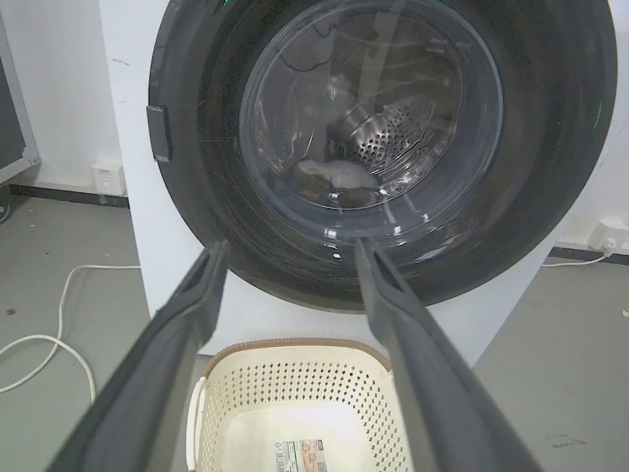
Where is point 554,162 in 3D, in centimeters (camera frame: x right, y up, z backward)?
(26.2, 8.1, -35.6)

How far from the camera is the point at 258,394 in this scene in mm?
564

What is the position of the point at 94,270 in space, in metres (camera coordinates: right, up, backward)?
(-0.587, -0.093, -0.816)

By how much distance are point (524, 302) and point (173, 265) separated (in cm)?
93.0

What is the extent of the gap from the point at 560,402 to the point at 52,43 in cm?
151.8

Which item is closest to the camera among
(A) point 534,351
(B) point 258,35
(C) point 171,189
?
(B) point 258,35

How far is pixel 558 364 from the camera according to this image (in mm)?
769

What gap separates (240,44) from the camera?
0.334 metres

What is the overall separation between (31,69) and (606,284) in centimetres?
187.9

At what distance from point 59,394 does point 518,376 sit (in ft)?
3.045

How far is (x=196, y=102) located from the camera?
35.0 centimetres

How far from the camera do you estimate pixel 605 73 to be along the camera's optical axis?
0.980ft

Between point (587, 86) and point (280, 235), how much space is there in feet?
1.221

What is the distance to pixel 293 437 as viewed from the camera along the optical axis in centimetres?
54.5

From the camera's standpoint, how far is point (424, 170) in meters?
0.445

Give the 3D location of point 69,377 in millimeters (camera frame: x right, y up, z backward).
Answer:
(-462, -268, -572)

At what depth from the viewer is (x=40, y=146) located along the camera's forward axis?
963 mm

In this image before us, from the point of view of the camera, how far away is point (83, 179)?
40.56 inches

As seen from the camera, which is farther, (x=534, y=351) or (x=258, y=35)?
(x=534, y=351)

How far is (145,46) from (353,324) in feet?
1.629

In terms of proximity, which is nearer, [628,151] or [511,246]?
[511,246]

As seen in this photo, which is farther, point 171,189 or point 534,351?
point 534,351

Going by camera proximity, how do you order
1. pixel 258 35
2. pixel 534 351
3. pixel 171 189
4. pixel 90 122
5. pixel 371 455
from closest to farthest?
1. pixel 258 35
2. pixel 171 189
3. pixel 371 455
4. pixel 534 351
5. pixel 90 122
